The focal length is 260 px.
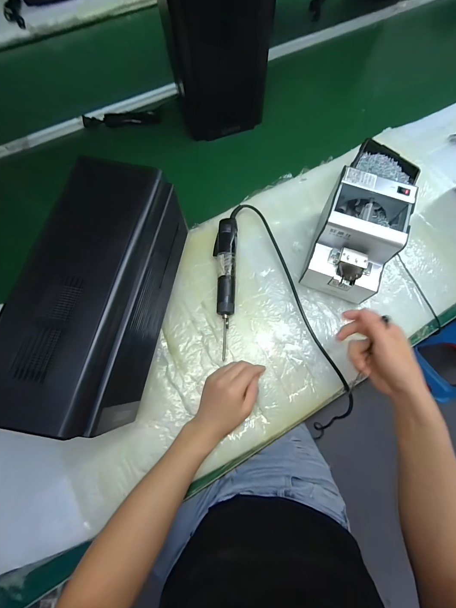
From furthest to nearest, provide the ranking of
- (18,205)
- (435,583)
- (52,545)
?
(18,205), (52,545), (435,583)

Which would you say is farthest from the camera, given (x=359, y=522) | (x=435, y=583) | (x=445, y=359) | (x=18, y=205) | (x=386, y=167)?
(x=445, y=359)

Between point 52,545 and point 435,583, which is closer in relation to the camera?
point 435,583

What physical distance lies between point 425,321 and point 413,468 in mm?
271

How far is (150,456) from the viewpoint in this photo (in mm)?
450

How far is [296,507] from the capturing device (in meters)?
0.427

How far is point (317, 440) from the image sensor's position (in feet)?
2.494

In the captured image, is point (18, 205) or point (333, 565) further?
point (18, 205)

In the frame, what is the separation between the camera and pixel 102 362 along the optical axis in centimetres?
32.3

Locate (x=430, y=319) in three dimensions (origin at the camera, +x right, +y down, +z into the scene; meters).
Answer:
(0.392, 0.027, 0.486)

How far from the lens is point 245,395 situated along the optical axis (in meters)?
0.420

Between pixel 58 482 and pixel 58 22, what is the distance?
1231 mm

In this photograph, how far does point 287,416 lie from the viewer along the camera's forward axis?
46.1 centimetres

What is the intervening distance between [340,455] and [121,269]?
0.725 meters

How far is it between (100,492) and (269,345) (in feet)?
1.158

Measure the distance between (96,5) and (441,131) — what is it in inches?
44.63

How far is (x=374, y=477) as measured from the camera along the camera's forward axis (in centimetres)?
65.1

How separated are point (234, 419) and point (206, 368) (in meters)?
0.110

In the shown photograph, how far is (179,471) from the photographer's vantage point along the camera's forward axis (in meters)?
0.394

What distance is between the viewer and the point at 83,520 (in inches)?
17.55

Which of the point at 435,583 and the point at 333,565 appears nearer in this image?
the point at 435,583

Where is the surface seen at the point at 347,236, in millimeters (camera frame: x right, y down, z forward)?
(193, -111, 406)

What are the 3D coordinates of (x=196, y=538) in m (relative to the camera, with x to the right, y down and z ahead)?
(-0.047, 0.359, 0.437)
